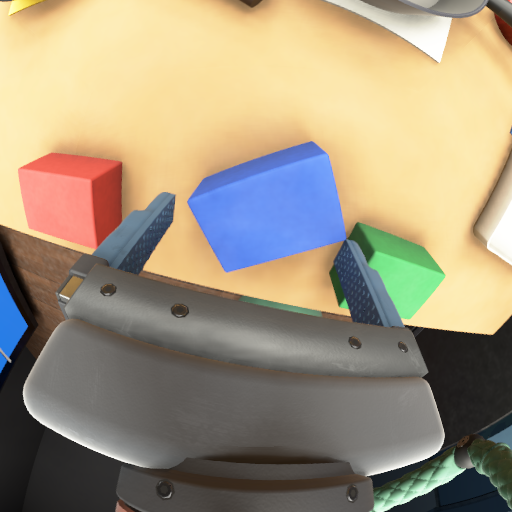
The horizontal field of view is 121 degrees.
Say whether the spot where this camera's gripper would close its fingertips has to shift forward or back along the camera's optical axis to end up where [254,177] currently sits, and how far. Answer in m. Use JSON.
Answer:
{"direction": "back", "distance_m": 0.025}

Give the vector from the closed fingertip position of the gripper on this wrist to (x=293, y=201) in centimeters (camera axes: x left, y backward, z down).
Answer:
(-1.9, 1.8, -1.4)

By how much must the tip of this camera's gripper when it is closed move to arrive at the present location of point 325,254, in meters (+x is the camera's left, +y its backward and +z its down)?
(-0.059, -0.057, 0.016)

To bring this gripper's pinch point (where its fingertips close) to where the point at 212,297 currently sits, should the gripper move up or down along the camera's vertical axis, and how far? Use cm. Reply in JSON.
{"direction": "down", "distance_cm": 2.8}

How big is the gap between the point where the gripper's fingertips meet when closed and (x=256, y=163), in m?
0.042

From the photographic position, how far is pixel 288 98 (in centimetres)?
13.6

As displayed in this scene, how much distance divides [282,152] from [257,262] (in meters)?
0.075

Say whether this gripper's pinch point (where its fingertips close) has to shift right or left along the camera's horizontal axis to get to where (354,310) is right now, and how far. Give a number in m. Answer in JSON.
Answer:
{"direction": "right", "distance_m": 0.050}

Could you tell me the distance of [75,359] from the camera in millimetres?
38

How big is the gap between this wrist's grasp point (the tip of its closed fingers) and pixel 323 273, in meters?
0.098

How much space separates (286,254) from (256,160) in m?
0.066

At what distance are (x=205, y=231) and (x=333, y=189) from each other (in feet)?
0.263

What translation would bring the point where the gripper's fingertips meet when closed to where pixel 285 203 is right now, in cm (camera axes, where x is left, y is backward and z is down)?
(-1.4, 1.7, -1.3)

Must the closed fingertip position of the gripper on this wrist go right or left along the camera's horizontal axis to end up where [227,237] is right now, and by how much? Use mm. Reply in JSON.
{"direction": "left", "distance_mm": 20}

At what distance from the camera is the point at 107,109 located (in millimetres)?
137

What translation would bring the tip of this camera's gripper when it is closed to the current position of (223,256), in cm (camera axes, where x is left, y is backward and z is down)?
(2.4, -0.6, 1.7)

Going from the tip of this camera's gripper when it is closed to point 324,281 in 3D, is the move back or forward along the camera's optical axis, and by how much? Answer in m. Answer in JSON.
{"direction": "forward", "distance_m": 0.075}

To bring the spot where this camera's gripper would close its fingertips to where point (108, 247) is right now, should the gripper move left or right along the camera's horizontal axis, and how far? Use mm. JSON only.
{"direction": "left", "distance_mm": 62}

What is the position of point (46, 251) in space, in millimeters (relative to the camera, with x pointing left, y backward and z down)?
(1451, -1243, -31)

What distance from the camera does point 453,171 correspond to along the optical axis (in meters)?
0.152
